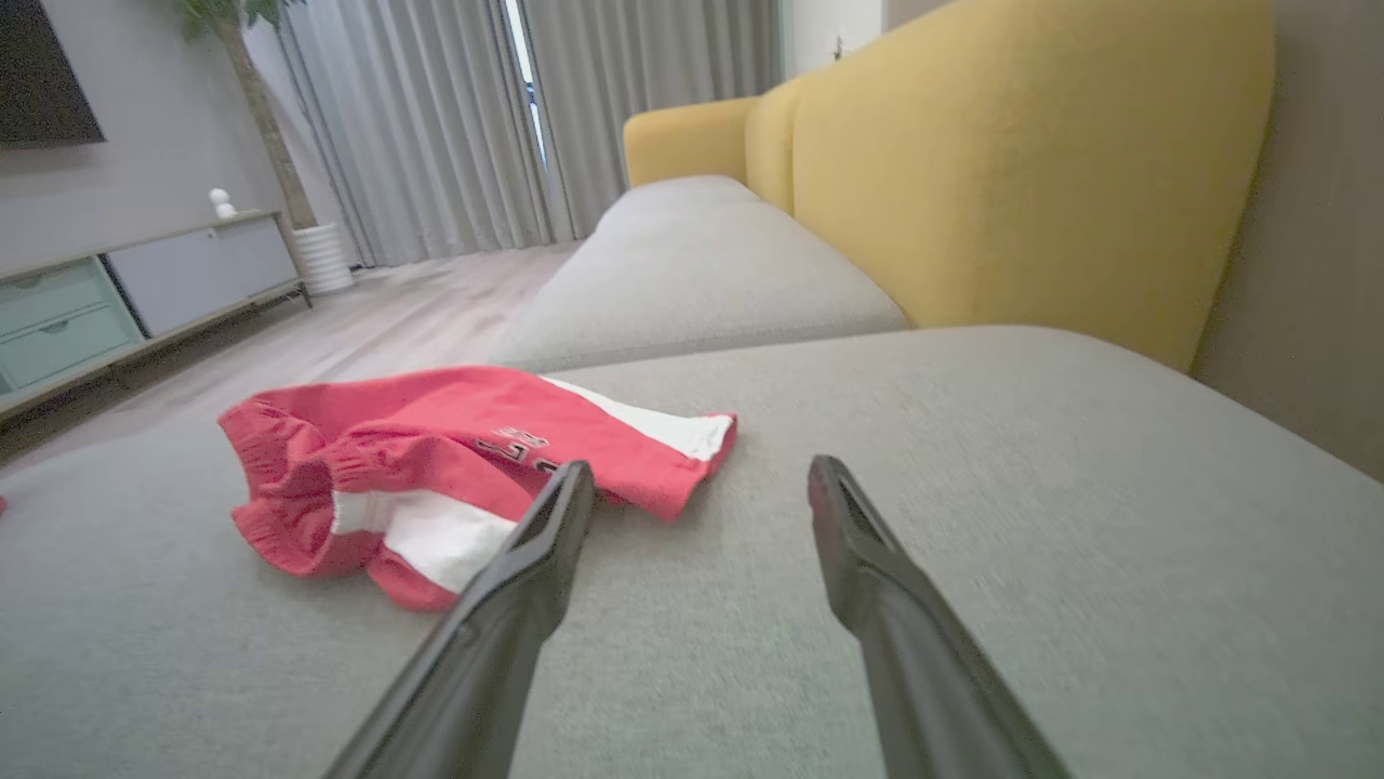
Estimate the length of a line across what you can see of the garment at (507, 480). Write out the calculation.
True size ≈ 25.6 cm
Endpoints: (232, 515), (728, 453)
Size in pixels = √((728 − 232)² + (515 − 453)²) = 500 px
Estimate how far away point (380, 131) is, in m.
3.294
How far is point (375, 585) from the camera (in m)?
0.247
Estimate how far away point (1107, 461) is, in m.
0.275
